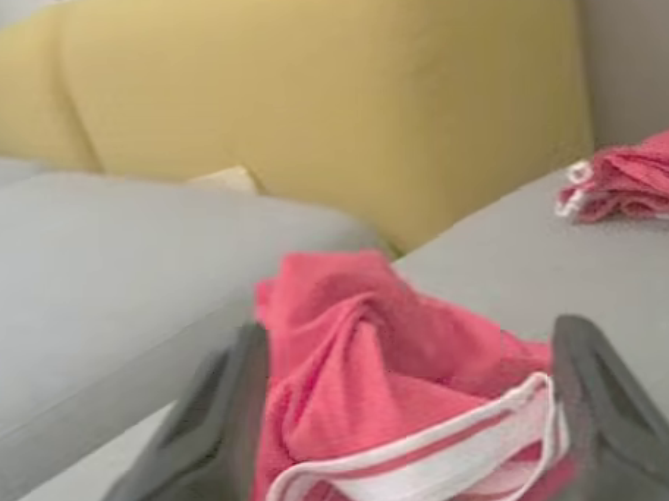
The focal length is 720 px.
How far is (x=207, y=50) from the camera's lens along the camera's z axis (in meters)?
1.071

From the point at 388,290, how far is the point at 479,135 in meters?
0.540

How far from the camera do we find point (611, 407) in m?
0.085

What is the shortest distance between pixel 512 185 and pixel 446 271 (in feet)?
1.142

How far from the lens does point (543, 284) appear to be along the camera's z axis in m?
0.457

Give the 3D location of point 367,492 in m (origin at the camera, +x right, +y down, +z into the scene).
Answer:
(0.010, 0.075, 0.219)

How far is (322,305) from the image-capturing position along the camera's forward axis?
27.4 centimetres

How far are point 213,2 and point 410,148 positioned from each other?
39.9cm

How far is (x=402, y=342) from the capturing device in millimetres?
294

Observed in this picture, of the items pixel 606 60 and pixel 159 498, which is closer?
pixel 159 498

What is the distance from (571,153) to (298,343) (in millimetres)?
735

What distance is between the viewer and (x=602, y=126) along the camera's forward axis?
942 millimetres

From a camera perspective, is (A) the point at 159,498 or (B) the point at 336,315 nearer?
(A) the point at 159,498

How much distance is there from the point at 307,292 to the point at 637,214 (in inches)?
13.32

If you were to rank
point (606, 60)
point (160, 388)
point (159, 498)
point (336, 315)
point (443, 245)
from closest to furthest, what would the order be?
point (159, 498) → point (336, 315) → point (443, 245) → point (160, 388) → point (606, 60)

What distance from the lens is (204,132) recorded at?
3.906 feet

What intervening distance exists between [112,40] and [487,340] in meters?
1.206

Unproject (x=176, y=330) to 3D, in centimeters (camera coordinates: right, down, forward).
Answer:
(-14.7, 7.6, 68.9)

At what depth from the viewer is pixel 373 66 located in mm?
789

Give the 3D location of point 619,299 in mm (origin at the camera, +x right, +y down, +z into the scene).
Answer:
(172, 30, 417)

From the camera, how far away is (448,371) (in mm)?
318

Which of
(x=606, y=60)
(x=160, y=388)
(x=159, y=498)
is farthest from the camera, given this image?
(x=606, y=60)
